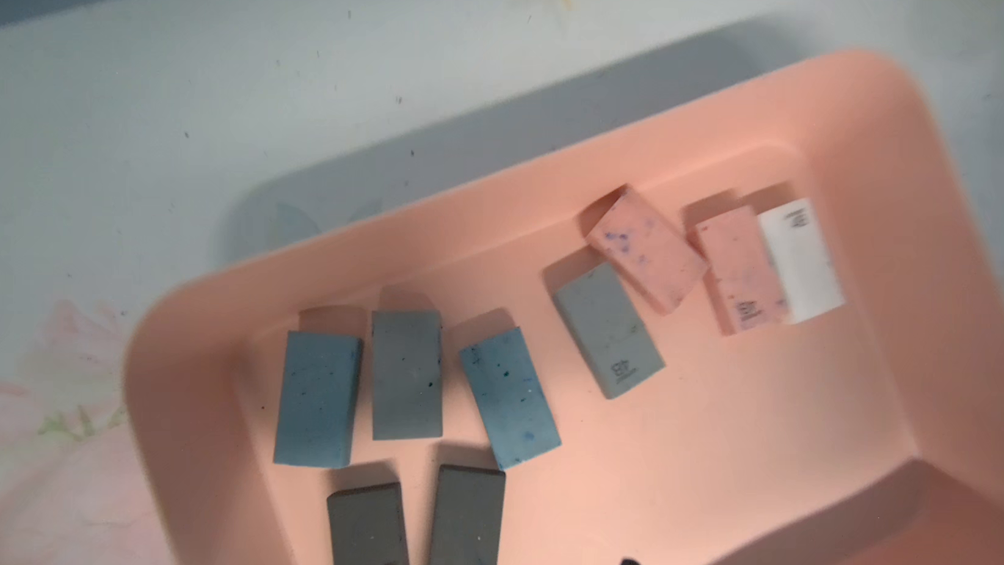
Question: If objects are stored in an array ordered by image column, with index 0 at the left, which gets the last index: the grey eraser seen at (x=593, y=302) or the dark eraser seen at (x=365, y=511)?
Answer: the grey eraser

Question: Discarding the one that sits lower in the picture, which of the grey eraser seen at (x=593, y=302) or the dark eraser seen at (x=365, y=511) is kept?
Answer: the grey eraser

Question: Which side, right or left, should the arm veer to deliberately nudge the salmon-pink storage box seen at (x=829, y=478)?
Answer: right

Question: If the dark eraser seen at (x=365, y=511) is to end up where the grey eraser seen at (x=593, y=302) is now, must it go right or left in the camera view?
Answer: right

